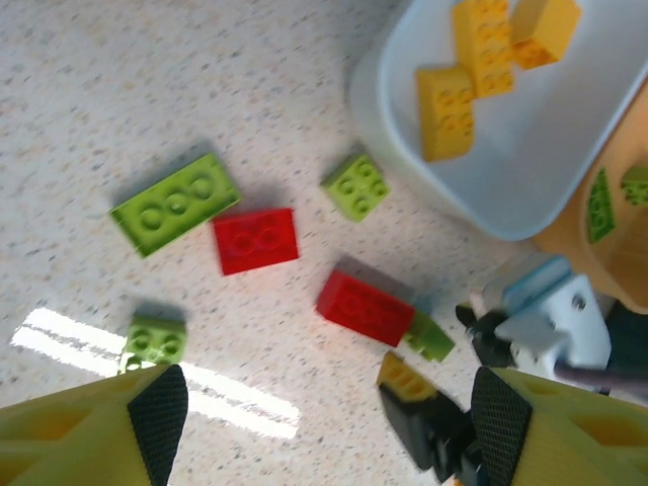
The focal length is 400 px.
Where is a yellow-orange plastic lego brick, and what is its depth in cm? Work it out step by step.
Location: (447, 95)
Endpoints: (443, 69), (450, 157)
Apparent size = √((450 - 443)² + (157 - 69)²) = 88 px
Actual size ≈ 5.8 cm
Depth = focal length × actual size / apparent size = 400 × 5.8 / 88 = 26.4 cm
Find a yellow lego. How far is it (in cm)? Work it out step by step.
Location: (543, 24)
Endpoints: (511, 34), (572, 34)
Apparent size = 572 - 511 = 61 px
Actual size ≈ 4.1 cm
Depth = focal length × actual size / apparent size = 400 × 4.1 / 61 = 26.9 cm
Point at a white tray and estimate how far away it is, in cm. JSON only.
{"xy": [543, 132], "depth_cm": 29.7}
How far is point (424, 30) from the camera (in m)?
0.267
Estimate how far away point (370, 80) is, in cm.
20.6
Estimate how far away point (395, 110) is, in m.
0.269
